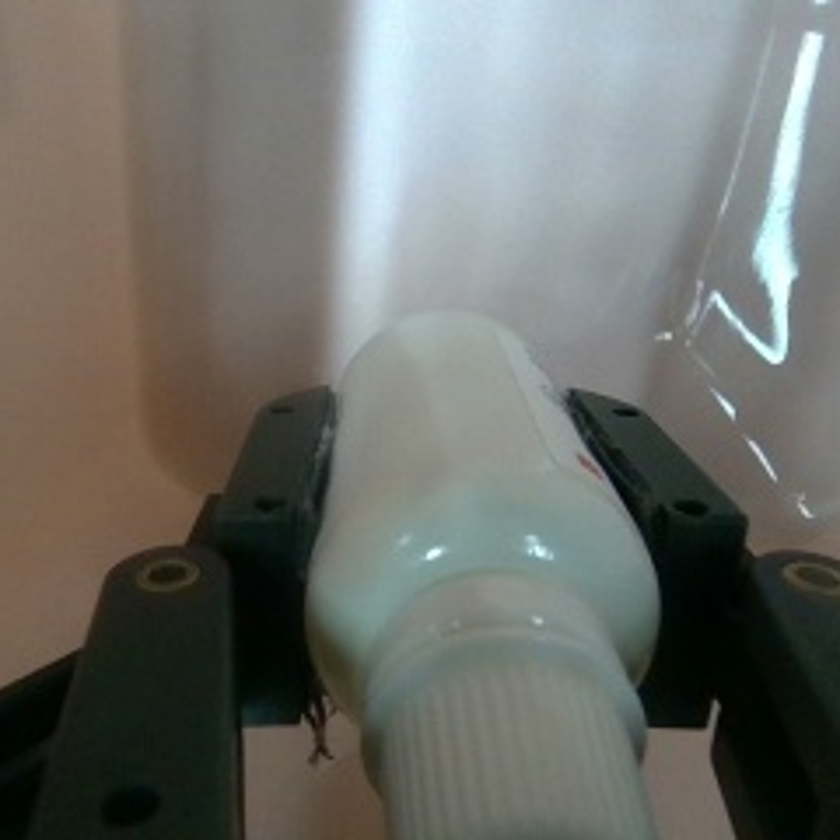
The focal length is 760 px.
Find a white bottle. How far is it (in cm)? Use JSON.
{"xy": [481, 572], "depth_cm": 6.7}
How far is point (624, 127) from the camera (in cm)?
11.9
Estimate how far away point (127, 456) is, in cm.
14.7
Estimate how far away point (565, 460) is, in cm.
7.6
